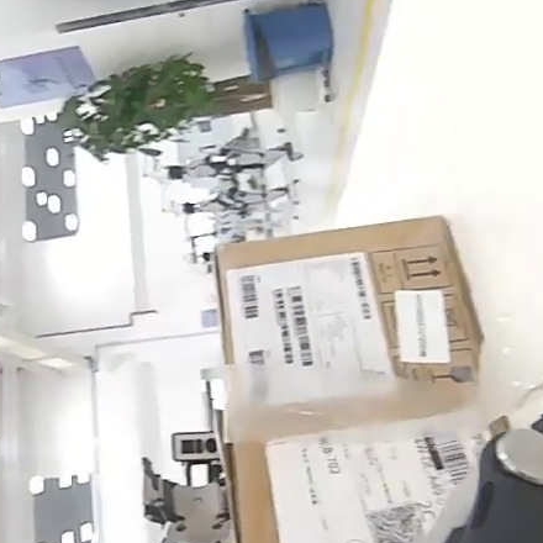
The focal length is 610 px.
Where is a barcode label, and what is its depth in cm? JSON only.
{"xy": [301, 316], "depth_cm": 39.7}
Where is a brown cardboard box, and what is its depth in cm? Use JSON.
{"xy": [411, 253], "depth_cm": 41.2}
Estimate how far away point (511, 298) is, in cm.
35.9
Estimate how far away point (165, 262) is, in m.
6.395
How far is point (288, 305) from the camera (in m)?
0.402
